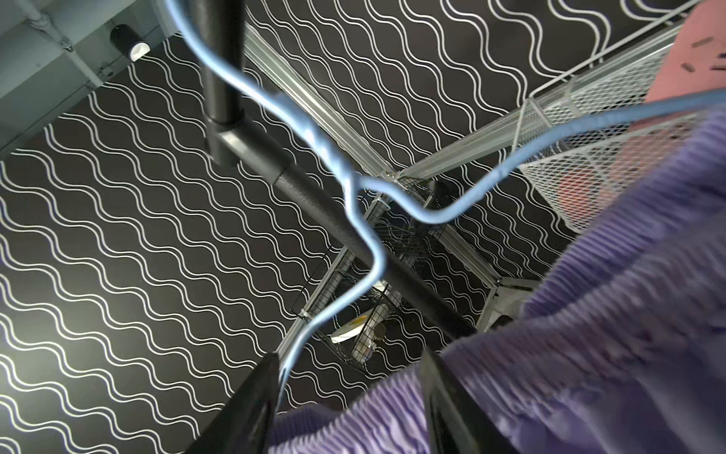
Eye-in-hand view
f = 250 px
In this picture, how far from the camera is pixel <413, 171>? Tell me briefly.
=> Roughly 53.6 cm from the viewpoint.
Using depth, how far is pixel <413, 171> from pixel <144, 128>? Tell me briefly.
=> Best guess: 51.9 cm.
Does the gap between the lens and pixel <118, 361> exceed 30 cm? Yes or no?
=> Yes.
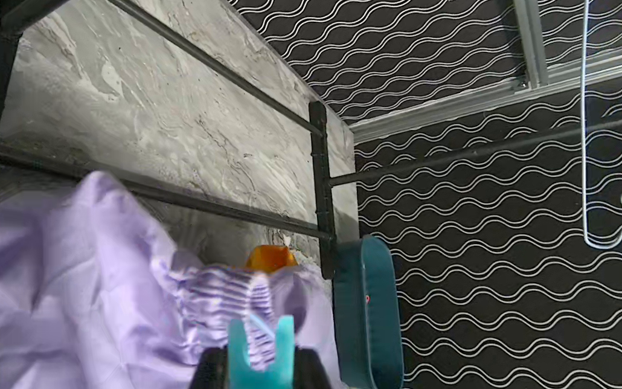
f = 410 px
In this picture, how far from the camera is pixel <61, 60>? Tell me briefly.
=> Roughly 34.5 cm from the viewpoint.
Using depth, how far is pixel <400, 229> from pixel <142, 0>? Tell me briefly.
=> Best guess: 70.0 cm.
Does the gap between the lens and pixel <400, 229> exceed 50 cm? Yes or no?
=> Yes.
